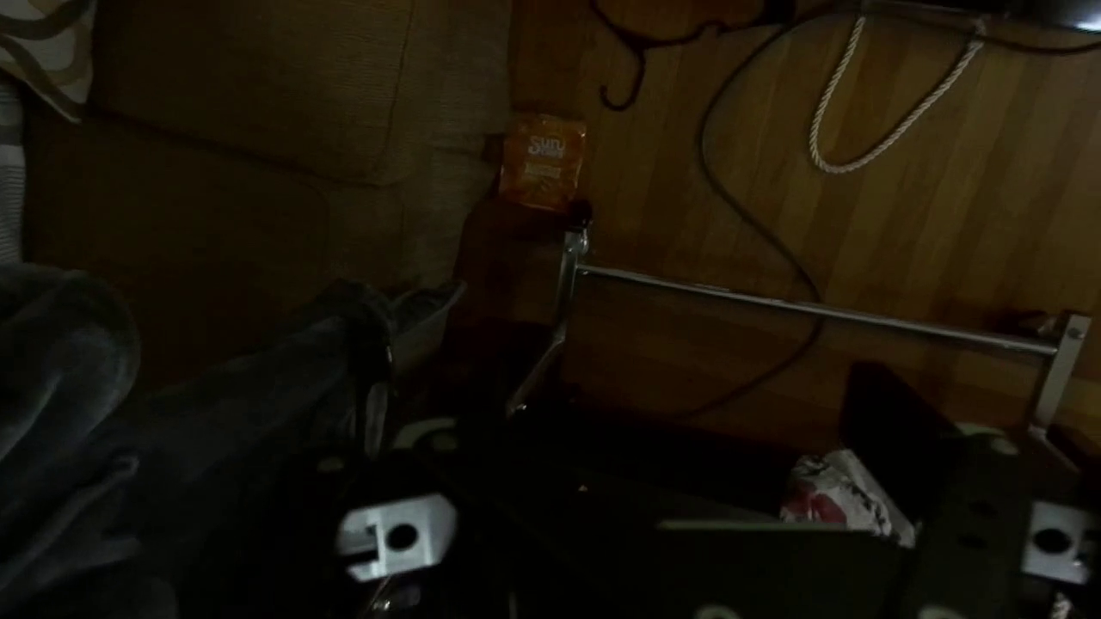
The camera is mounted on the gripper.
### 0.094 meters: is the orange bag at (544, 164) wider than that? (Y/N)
Y

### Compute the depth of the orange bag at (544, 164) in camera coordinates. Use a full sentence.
In camera coordinates, the orange bag at (544, 164) has a depth of 1.013 meters.

